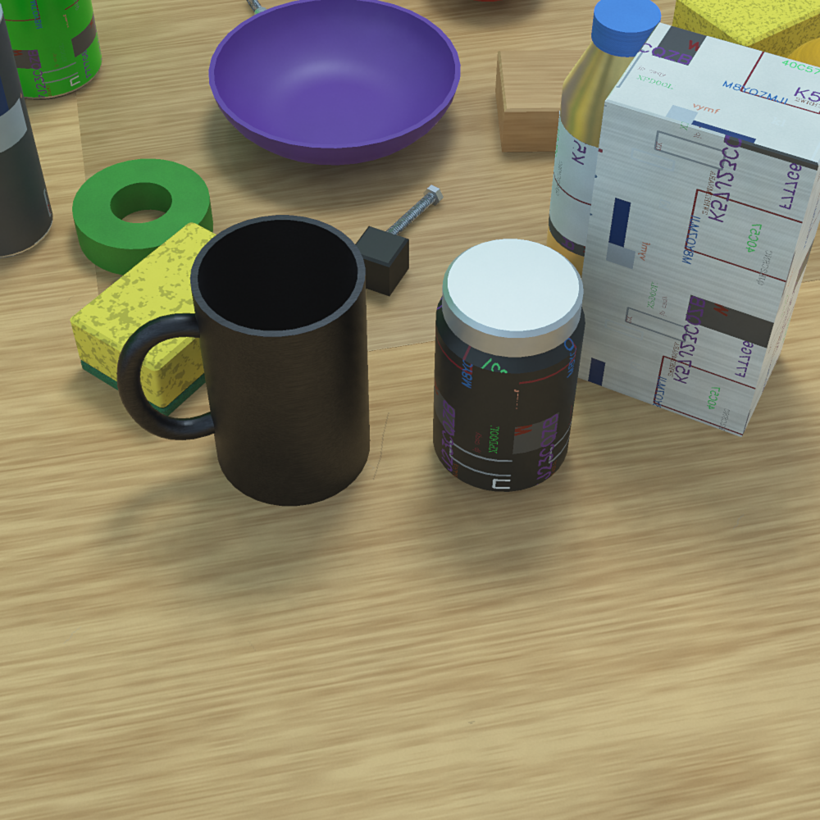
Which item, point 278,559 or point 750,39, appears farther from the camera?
point 750,39

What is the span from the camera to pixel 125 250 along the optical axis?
71.5 centimetres

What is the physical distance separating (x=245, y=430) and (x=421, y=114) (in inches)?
10.90

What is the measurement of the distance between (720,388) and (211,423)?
229 millimetres

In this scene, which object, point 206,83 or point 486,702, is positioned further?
point 206,83

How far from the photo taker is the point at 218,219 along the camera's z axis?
2.485 ft

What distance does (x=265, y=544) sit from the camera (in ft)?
2.035

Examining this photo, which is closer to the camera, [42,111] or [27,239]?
[27,239]

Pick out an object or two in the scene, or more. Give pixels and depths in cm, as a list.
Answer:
- jar (507, 364): 57.2 cm
- bowl (334, 79): 83.1 cm

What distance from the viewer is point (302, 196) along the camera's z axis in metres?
0.770

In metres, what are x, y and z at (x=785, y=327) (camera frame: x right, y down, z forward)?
(0.177, -0.039, 0.669)

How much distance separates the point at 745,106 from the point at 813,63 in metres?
0.212

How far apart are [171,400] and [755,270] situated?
270mm

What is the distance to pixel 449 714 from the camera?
56.7cm

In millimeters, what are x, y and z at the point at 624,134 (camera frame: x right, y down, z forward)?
(86, -110, 570)

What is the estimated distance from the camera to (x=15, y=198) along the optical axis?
0.710m

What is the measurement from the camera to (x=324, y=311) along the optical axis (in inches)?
24.81

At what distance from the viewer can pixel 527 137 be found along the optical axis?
786mm
